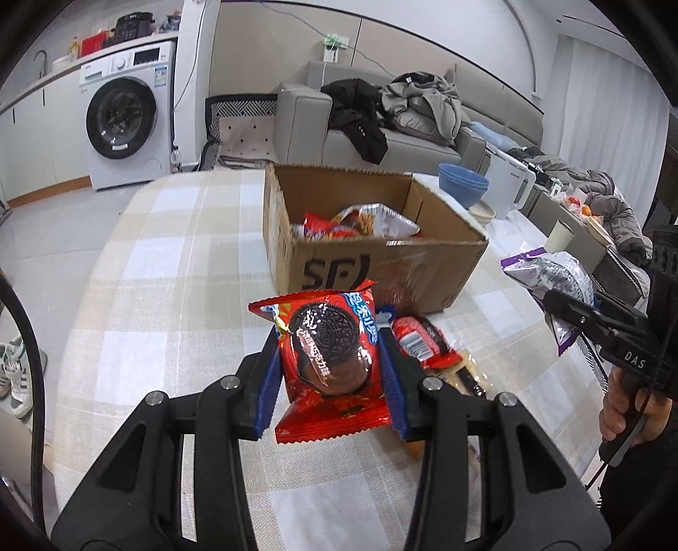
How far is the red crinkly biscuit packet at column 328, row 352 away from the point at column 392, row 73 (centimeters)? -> ~243.3 cm
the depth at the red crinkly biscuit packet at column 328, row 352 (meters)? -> Maybe 0.106 m.
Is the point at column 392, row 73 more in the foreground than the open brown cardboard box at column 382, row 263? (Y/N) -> N
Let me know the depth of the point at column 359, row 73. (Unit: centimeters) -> Estimated at 162.4 cm.
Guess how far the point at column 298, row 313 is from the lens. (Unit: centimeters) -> Estimated at 11.6 cm.
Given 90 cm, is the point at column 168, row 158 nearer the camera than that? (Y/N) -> N
